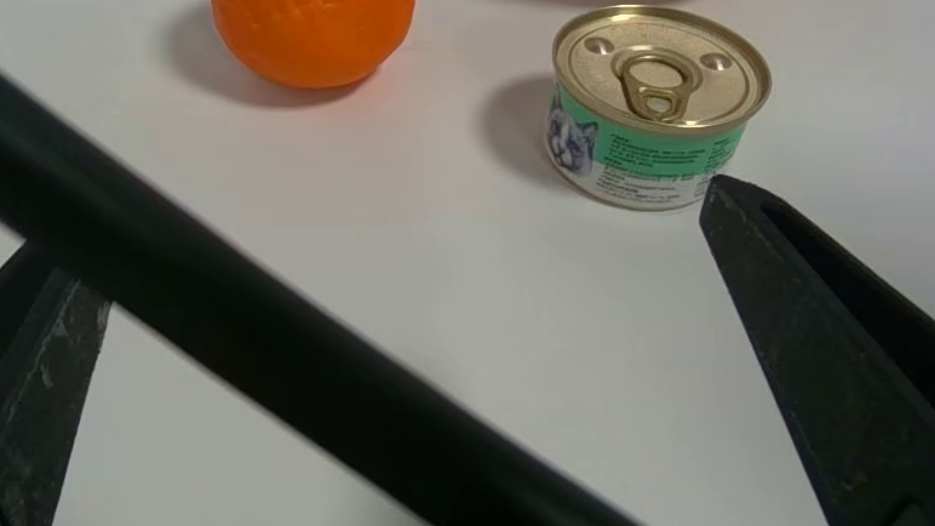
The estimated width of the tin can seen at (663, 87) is 5.7 cm.
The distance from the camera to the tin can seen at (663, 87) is 23.7 cm.
